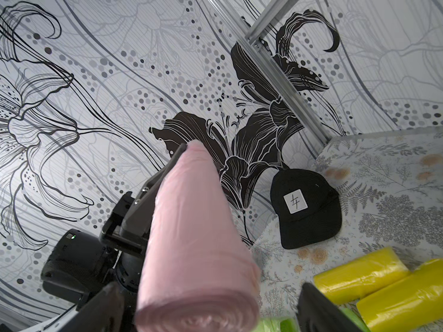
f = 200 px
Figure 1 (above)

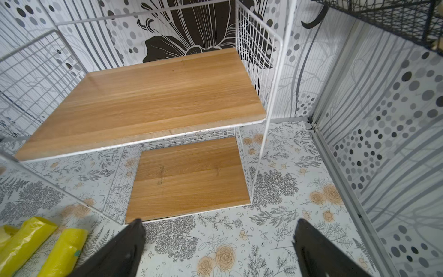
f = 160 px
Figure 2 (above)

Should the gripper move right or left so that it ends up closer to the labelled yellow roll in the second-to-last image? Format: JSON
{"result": "right"}
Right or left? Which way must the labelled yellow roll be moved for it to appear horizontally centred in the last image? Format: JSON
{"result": "right"}
